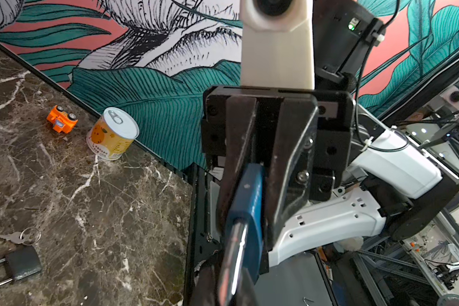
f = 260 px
If the wrist turned the camera toward the dark padlock, would it be turning right or left?
Left.
Of the left or right border of the picture, which does the key located at [16, 237] sit nearer to?
Left.
